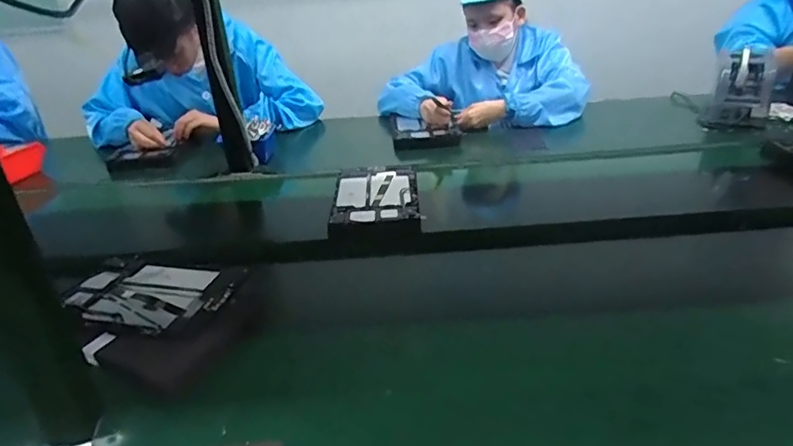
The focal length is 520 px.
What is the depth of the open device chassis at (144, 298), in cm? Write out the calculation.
Edge pixels: (68, 291), (228, 301)
Real size ≈ 21.8 cm
Apparent size = sqrt((228 - 68)^2 + (301 - 291)^2) = 160 px
Distance = focal length * real size / apparent size = 520 * 21.8 / 160 = 70.8 cm
